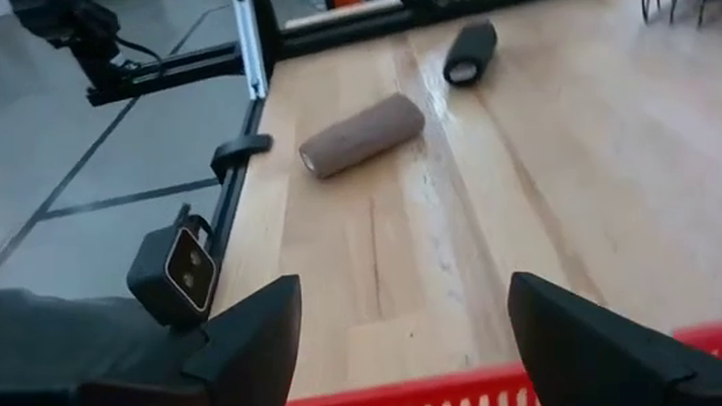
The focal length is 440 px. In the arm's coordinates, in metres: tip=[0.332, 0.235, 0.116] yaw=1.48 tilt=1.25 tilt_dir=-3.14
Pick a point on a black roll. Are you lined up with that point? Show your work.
Black roll: pixel (472, 49)
Going straight down, the gripper lands: below the picture
Offset right in the picture ≈ 0.078 m
Offset up in the picture ≈ 0.371 m
Picture right, in the arm's axes = (cos(yaw), sin(yaw)) = (cos(1.48), sin(1.48)) = (0.091, 0.996)
Picture up, in the arm's axes = (-sin(yaw), cos(yaw)) = (-0.996, 0.091)
Move = offset right × picture right + offset up × picture up = 0.078 × (0.091, 0.996) + 0.371 × (-0.996, 0.091) = (-0.362, 0.111) m
New position = tip + move = (0.332, 0.235) + (-0.362, 0.111) = (-0.030, 0.346) m
Distance to move = √((-0.362)² + 0.111²) = 0.379 m
Lined up (within 0.02 m)? 0.379 ≥ 0.02, so no
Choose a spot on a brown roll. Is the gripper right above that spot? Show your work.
Brown roll: pixel (381, 126)
Going straight down, the gripper lands: below the picture
Offset right in the picture ≈ -0.021 m
Offset up in the picture ≈ 0.261 m
Picture right, in the arm's axes = (cos(yaw), sin(yaw)) = (cos(1.48), sin(1.48)) = (0.091, 0.996)
Picture up, in the arm's axes = (-sin(yaw), cos(yaw)) = (-0.996, 0.091)
Move = offset right × picture right + offset up × picture up = -0.021 × (0.091, 0.996) + 0.261 × (-0.996, 0.091) = (-0.262, 0.003) m
New position = tip + move = (0.332, 0.235) + (-0.262, 0.003) = (0.070, 0.238) m
Distance to move = √((-0.262)² + 0.003²) = 0.262 m
Lined up (within 0.02 m)? 0.262 ≥ 0.02, so no
